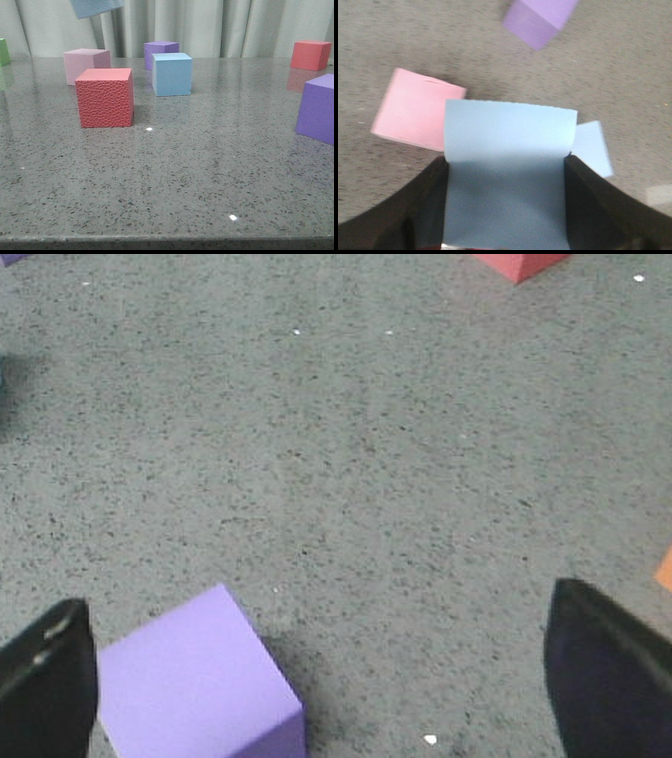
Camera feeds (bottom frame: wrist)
TCP lateral offset to the purple cube at (200, 707) = 43 millimetres left
TCP vertical move in camera frame for the purple cube at (200, 707) = Down
